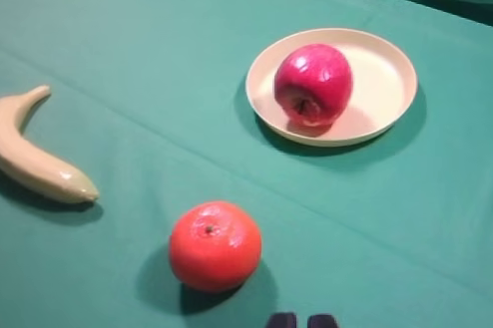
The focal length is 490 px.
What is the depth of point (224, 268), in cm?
38.0
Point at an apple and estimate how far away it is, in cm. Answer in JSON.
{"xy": [313, 77], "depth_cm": 47.9}
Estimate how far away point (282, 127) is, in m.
0.54
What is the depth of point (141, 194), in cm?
49.1
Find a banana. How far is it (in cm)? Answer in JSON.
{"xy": [41, 171], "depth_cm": 45.7}
